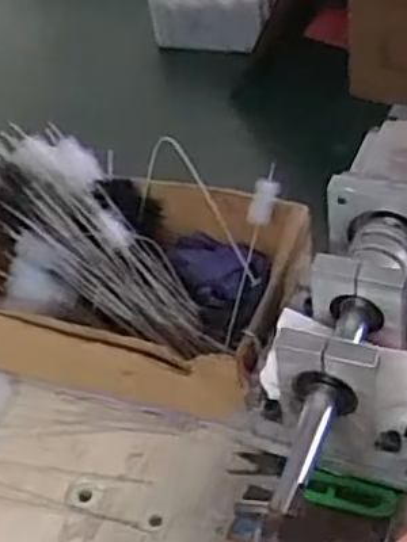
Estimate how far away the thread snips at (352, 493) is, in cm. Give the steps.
Edge pixels: (307, 484), (397, 506)
Physical size ≈ 6.1 cm
Size in the image = sqrt((397 - 307)^2 + (506 - 484)^2) = 93 px
Focal length ≈ 790 px
Distance = focal length * physical size / size in the image = 790 * 6.1 / 93 = 51.8 cm
